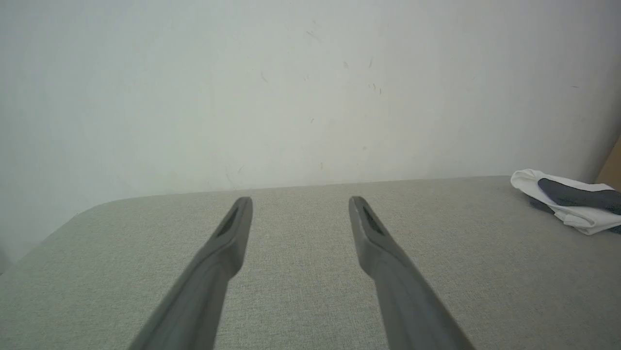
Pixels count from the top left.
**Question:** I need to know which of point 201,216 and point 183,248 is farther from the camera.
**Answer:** Seen from the camera, of point 201,216 and point 183,248 the further one is point 201,216.

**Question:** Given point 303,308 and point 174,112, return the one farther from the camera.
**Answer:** In terms of distance to the camera, between point 303,308 and point 174,112 the larger belongs to point 174,112.

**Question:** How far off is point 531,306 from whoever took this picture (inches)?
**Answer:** In this image, the depth of point 531,306 is roughly 9.5in.

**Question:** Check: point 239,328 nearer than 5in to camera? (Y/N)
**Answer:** N

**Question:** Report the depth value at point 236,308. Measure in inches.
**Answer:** Looking through the camera, point 236,308 is about 9.5in away.

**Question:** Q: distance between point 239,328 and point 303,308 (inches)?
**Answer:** The estimated distance from point 303,308 to point 239,328 is 2.5in.

